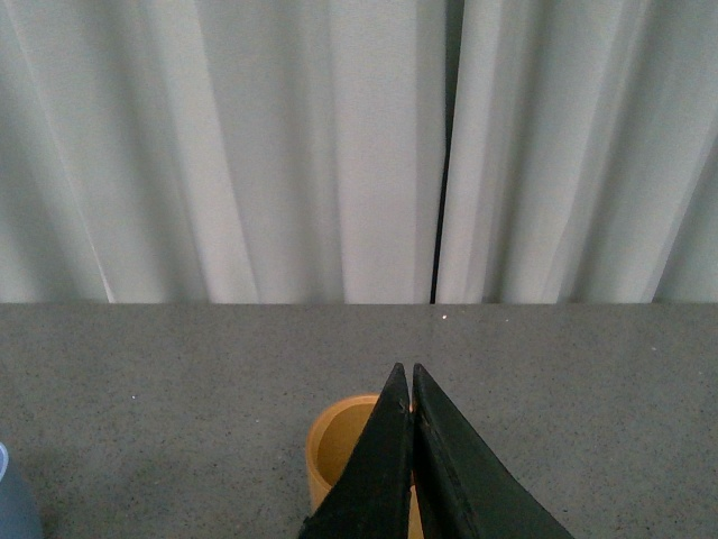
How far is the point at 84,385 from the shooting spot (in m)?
0.501

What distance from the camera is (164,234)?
0.622m

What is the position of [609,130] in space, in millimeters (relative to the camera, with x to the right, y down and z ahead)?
(302, -175, 536)

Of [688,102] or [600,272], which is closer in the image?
[688,102]

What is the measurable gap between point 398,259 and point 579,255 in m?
0.269

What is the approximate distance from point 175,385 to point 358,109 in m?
0.370

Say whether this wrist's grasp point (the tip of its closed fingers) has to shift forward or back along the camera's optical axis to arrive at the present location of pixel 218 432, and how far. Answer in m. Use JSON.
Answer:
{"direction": "forward", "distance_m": 0.339}

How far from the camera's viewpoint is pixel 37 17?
44.8cm

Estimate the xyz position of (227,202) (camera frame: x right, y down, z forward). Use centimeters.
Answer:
(-16.4, -9.0, 55.4)

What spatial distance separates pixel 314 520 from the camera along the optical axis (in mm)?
59

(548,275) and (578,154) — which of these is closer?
(578,154)

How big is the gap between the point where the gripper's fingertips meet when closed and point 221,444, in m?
0.383

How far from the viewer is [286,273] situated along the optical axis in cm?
62.4

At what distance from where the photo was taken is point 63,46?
466 millimetres

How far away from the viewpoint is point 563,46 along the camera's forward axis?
472 mm

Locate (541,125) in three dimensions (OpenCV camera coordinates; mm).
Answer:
(215, -178, 526)

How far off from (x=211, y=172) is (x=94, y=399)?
287 mm

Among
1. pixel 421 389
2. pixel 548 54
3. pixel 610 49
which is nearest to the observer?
pixel 421 389

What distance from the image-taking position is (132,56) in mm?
501

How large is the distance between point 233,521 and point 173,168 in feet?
1.389

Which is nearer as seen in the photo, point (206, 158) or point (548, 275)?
point (206, 158)

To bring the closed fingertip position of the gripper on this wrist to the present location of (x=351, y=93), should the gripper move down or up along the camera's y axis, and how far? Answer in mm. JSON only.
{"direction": "up", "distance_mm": 220}

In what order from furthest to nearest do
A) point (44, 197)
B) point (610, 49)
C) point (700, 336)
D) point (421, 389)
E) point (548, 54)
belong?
point (44, 197), point (700, 336), point (548, 54), point (610, 49), point (421, 389)

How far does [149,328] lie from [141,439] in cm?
19.7

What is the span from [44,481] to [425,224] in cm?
47.9

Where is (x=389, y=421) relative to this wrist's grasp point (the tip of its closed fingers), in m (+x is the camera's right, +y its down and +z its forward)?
(-0.003, 0.003, -0.022)

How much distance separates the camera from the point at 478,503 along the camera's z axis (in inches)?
2.44
